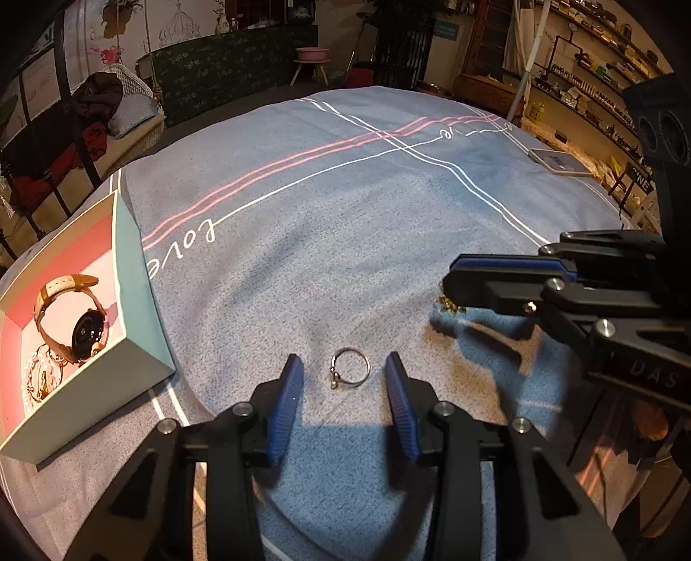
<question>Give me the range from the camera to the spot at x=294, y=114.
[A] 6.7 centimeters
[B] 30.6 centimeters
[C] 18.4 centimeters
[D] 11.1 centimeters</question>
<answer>B</answer>
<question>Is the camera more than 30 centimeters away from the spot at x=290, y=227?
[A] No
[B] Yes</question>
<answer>A</answer>
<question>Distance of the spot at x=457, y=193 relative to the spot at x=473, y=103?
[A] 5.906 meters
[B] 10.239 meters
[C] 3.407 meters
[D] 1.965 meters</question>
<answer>D</answer>
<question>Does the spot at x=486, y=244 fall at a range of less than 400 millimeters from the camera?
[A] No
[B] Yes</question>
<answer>B</answer>
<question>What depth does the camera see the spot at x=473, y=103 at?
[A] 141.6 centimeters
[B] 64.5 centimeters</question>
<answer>A</answer>
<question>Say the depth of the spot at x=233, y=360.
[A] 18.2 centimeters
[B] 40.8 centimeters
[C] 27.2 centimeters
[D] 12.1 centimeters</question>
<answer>D</answer>
